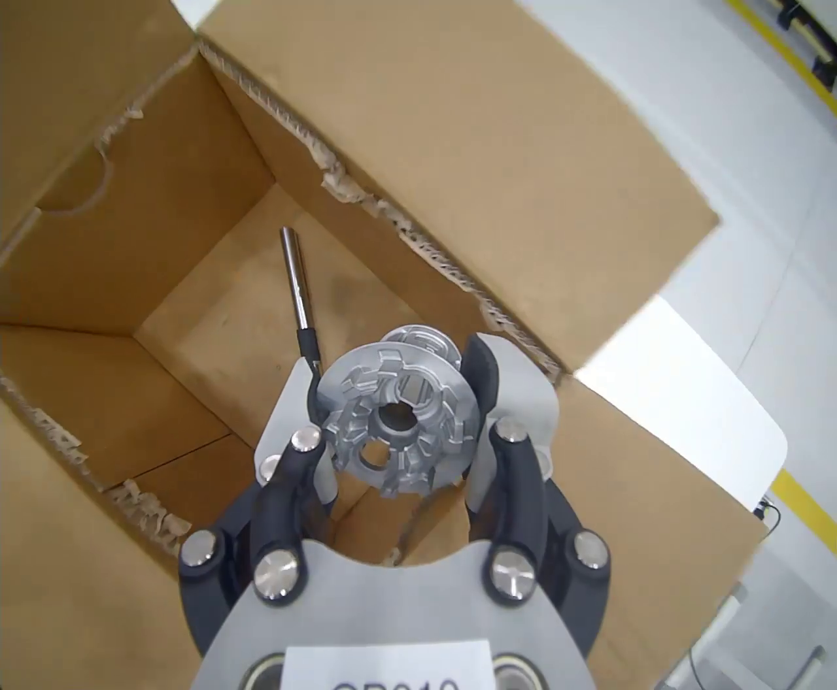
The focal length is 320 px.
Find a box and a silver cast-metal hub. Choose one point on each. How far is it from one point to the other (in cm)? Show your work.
Box: at (458, 178), depth ≈ 18.6 cm
Silver cast-metal hub: at (399, 394), depth ≈ 10.8 cm
Gap in the image plane ≈ 11.9 cm
Depth gap = 18.6 - 10.8 = 7.8 cm
Straight-line distance = sqrt(gap in the image plane^2 + depth gap^2) = sqrt(11.9^2 + 7.8^2) = 14.2 cm
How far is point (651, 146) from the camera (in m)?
0.179
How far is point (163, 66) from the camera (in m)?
0.174
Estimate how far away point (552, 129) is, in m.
0.181
